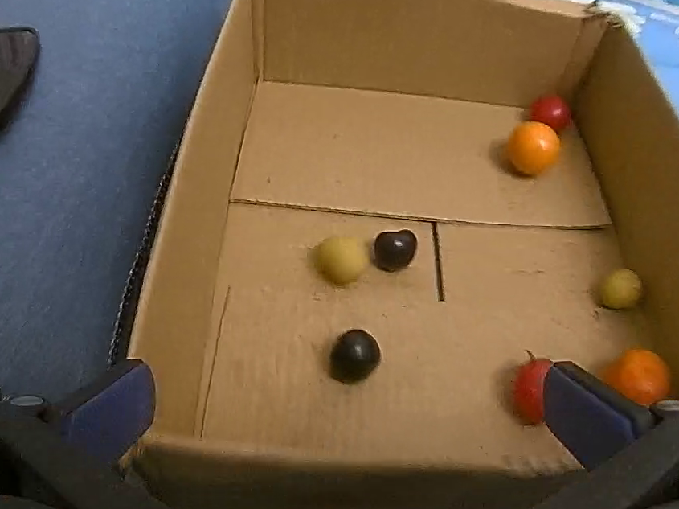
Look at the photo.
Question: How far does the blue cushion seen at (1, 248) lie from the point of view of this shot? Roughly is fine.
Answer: The distance from the camera to the blue cushion seen at (1, 248) comes out to 0.22 meters.

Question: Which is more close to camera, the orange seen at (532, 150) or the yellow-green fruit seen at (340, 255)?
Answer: Of the yellow-green fruit seen at (340, 255) and the orange seen at (532, 150), the one nearer the lens is the yellow-green fruit.

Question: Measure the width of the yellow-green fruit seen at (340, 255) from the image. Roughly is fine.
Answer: A grasp on the yellow-green fruit seen at (340, 255) requires a jaw opening of about 0.03 meters.

